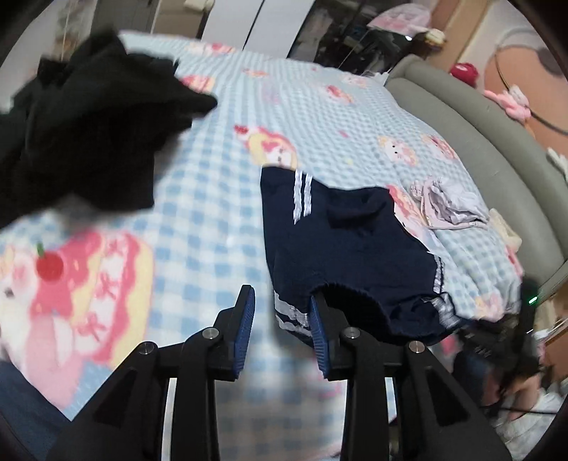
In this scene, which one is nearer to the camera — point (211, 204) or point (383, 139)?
point (211, 204)

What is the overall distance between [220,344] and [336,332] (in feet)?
0.151

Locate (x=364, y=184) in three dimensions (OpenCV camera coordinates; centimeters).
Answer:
(17.7, -10.5, 43.3)

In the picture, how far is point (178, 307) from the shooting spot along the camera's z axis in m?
0.159

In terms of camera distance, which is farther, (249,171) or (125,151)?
(249,171)

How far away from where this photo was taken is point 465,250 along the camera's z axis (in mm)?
383

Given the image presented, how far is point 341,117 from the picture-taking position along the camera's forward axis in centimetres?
64.8

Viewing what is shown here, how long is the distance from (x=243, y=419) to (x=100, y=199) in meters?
0.255

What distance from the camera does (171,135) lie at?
0.293 m

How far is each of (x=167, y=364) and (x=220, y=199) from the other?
0.697 feet

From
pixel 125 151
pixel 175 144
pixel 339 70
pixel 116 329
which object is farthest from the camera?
pixel 339 70

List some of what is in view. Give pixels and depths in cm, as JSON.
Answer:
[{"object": "shorts", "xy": [341, 241], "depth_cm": 27.7}, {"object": "crumpled cloth", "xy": [447, 206], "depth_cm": 42.8}, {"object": "bedspread", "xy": [220, 199], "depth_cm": 25.2}]

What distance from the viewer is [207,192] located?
24.8 centimetres

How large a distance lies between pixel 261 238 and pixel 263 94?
0.519m

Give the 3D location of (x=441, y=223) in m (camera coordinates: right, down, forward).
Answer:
(0.407, -0.026, 0.444)

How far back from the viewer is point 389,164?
1.900 ft

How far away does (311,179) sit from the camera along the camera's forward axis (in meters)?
0.321

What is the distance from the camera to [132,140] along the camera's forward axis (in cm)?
19.5
